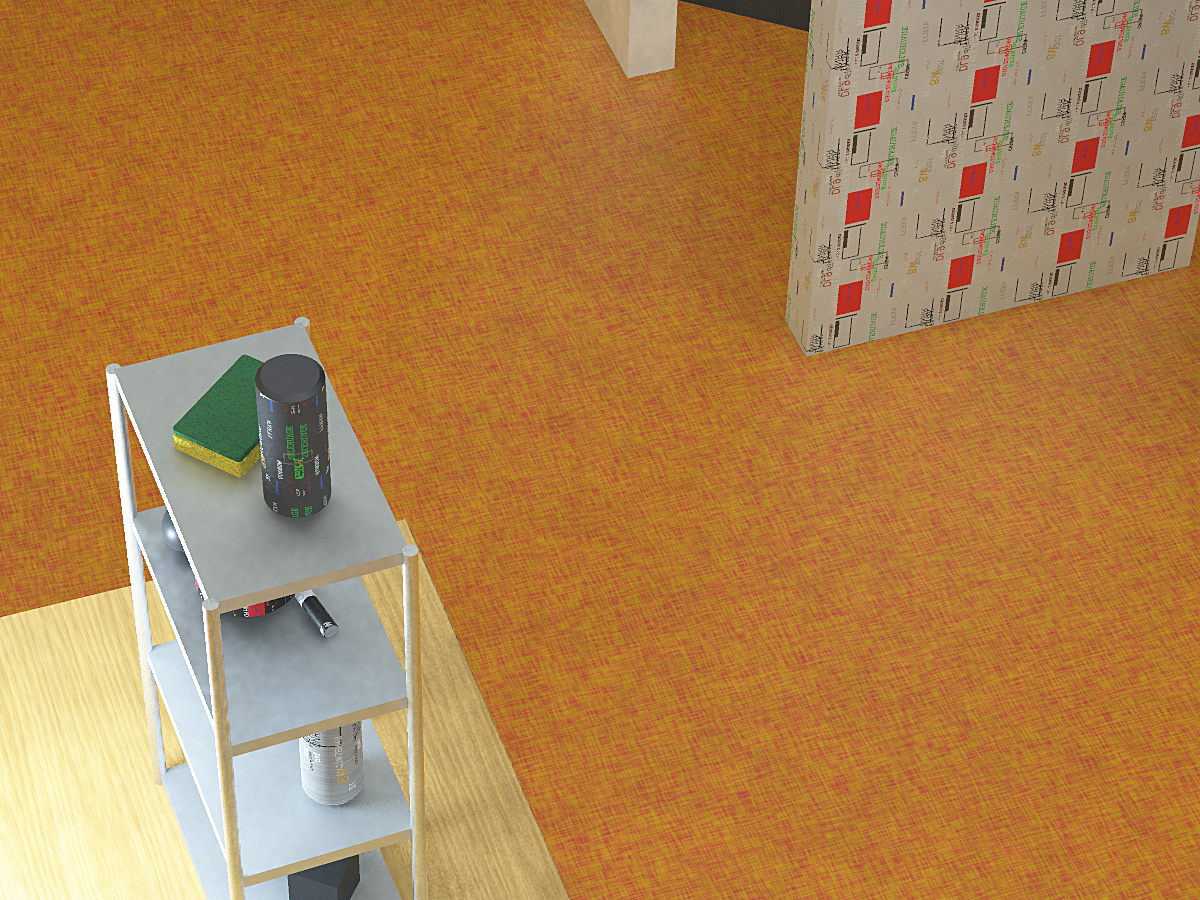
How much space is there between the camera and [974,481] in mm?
4253

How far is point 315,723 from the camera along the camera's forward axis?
8.899ft

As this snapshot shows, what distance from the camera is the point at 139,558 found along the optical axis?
2900 millimetres

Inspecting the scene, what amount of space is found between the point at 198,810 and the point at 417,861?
0.292 meters

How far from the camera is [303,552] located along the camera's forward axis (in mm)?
2607

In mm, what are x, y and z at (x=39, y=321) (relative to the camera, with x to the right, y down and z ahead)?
(-734, -168, 4423)

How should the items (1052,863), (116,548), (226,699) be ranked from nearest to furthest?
(226,699) < (1052,863) < (116,548)

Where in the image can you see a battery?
(317, 613)

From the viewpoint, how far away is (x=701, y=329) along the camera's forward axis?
443.8 centimetres

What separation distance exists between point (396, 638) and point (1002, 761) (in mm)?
973

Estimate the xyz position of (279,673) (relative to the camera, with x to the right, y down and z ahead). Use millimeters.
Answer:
(-261, 182, 2747)

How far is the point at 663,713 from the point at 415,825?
1154mm

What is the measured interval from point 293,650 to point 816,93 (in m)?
1.576

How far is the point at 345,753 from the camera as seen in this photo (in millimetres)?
2823

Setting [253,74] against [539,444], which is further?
[253,74]

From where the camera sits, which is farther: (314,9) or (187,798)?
(314,9)

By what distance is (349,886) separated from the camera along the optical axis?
3.002 meters

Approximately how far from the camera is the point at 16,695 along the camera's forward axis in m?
3.191
